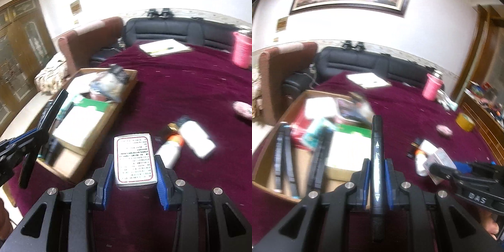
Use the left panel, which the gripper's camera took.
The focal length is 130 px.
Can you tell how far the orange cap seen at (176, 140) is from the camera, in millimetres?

195 mm

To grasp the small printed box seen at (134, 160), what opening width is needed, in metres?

0.034 m

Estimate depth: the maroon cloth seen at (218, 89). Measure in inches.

11.1 in

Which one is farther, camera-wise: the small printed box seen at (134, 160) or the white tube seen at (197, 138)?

the white tube

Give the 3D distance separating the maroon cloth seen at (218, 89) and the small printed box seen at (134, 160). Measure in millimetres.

319 mm

